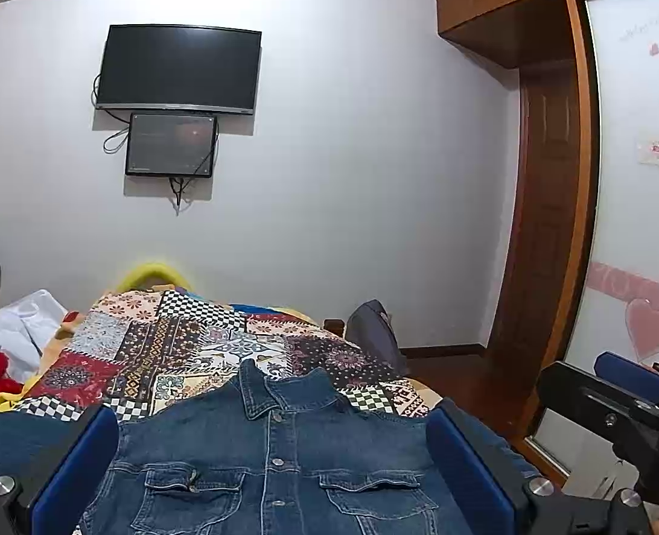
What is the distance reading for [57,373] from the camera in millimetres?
570

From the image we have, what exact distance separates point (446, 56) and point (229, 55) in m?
1.312

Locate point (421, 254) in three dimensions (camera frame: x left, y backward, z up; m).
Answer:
(-0.546, -2.154, 0.084)

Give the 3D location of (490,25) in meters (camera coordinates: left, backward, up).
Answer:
(-0.952, -1.612, 1.360)

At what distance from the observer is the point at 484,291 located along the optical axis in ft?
7.945

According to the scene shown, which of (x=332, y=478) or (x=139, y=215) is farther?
(x=139, y=215)

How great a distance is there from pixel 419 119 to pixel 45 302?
6.561 feet

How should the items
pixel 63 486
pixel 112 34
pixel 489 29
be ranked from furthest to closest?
pixel 489 29, pixel 112 34, pixel 63 486

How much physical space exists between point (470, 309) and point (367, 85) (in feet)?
5.115

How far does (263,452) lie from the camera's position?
0.470 meters

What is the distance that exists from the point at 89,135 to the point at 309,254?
49.10 inches

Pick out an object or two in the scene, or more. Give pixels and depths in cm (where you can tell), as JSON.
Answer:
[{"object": "white cloth", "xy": [24, 324], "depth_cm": 80.8}, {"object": "patchwork bedspread", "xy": [181, 348]}, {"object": "smaller screen", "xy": [171, 145], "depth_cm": 147.5}, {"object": "wooden door", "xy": [540, 214], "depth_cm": 205.7}, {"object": "dark television", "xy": [177, 67], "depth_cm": 140.9}, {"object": "denim jacket", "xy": [277, 523], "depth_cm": 30.3}]

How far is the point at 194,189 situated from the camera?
162.5cm

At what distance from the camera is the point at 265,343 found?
0.809m

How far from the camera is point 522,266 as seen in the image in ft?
7.183

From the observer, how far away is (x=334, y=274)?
1976mm

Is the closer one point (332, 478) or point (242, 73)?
point (332, 478)

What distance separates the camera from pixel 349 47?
1739mm
